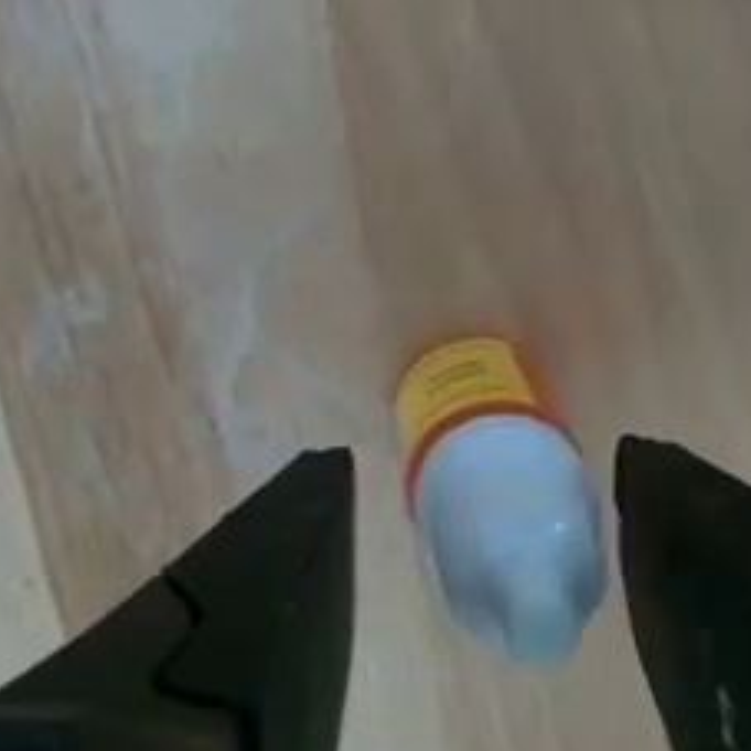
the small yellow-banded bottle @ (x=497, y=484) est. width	1.6 cm.
